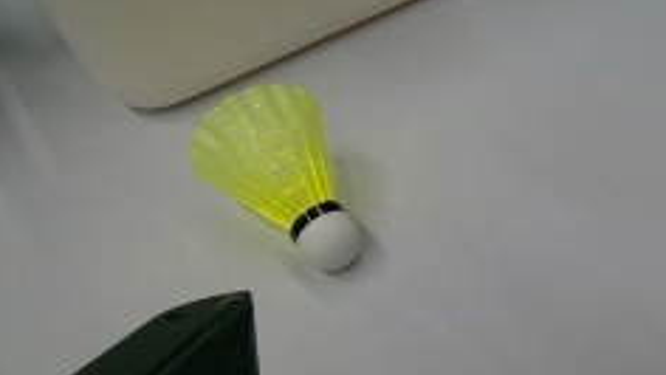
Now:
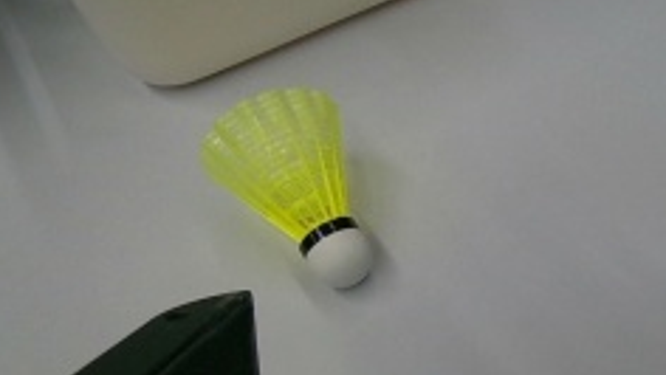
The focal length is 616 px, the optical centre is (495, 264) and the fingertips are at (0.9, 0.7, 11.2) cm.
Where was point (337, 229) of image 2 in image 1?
[325, 213]
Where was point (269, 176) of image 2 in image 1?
[258, 166]
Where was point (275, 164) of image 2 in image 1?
[262, 154]
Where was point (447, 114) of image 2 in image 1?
[424, 114]
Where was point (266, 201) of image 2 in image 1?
[256, 191]
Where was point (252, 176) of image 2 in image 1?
[241, 167]
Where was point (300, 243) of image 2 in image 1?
[290, 230]
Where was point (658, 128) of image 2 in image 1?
[627, 116]
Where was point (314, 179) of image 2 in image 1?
[301, 166]
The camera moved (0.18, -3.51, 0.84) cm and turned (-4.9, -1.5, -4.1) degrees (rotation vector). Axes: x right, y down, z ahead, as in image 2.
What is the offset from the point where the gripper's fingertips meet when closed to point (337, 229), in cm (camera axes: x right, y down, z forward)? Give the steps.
In image 1: (325, 213)
Lens distortion: small
Without the rotation = (325, 213) rotated by (4.9, 1.5, 4.1) degrees = (346, 148)
Parallax in y = 148 − 229 = -81 px
Pixels from centre = 148 − 264 = -116 px
Depth = (focal length × move down − pixels from centre × move ahead) ÷ parallax = (616 × (-3.51) − (-116) × 0.84) ÷ (-81) = (-2162.16 − (-97.44)) ÷ (-81) = -2064.72 ÷ (-81) = 25.5 cm
Right of the camera = (x − centre x) × depth ÷ focal length = (337 − 495) × 25.5 ÷ 616 = -6.5 cm
Down from the camera = (y − centre y) × depth ÷ focal length = (229 − 264) × 25.5 ÷ 616 = -1.4 cm
Offset = (right, down, depth) − fingertips = (-6.5, -1.4, 25.5) − (0.9, 0.7, 11.2) = (-7.4, -2.1, 14.3) cm
Between the fingers? no
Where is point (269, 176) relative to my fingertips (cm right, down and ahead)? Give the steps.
In image 1: (258, 166)
Lens distortion: small
Without the rotation = (258, 166) rotated by (4.9, 1.5, 4.1) degrees = (282, 96)
Parallax in y = 96 − 176 = -80 px
Pixels from centre = 96 − 264 = -168 px
Depth = (focal length × move down − pixels from centre × move ahead) ÷ parallax = (616 × (-3.51) − (-168) × 0.84) ÷ (-80) = (-2162.16 − (-141.12)) ÷ (-80) = -2021.04 ÷ (-80) = 25.3 cm
Right of the camera = (x − centre x) × depth ÷ focal length = (269 − 495) × 25.3 ÷ 616 = -9.3 cm
Down from the camera = (y − centre y) × depth ÷ focal length = (176 − 264) × 25.3 ÷ 616 = -3.6 cm
Offset = (right, down, depth) − fingertips = (-9.3, -3.6, 25.3) − (0.9, 0.7, 11.2) = (-10.2, -4.3, 14.1) cm
Between the fingers? no
